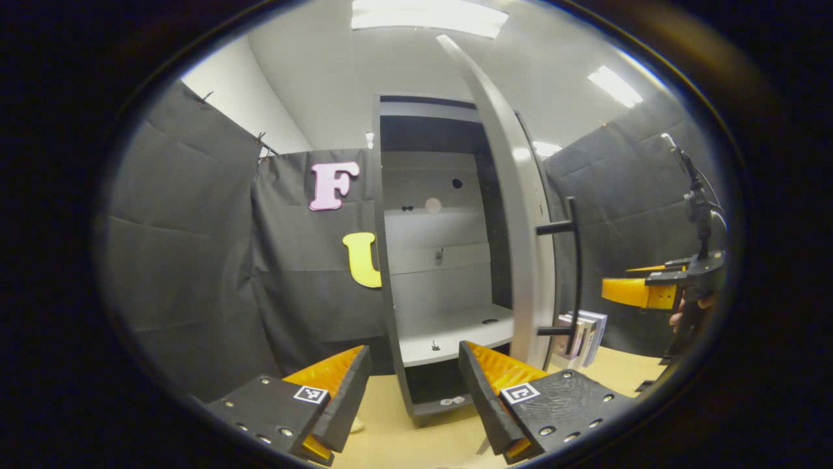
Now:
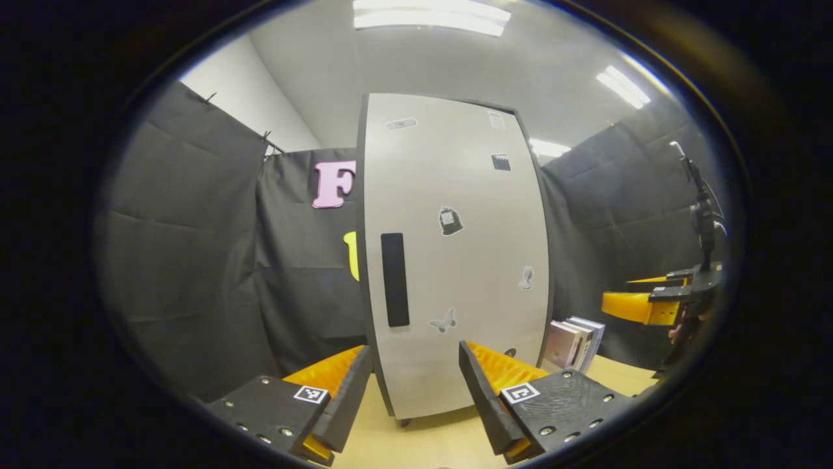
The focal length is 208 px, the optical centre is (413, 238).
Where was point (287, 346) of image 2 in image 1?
[289, 351]
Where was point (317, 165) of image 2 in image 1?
[314, 167]
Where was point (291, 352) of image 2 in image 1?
[294, 357]
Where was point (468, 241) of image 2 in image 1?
moved
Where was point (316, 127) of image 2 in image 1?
[308, 130]
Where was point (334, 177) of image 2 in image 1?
[331, 179]
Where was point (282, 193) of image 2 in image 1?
[278, 195]
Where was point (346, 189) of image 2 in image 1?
[344, 190]
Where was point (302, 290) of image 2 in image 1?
[302, 294]
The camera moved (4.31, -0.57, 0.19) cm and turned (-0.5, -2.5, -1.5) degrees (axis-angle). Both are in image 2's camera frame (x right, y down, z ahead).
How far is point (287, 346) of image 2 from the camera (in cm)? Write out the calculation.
In image 1: (289, 351)
Lens distortion: too large to triangulate
Depth ≈ 78.1 cm
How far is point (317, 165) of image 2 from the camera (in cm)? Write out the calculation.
In image 1: (314, 167)
Lens distortion: too large to triangulate
Depth ≈ 107.6 cm
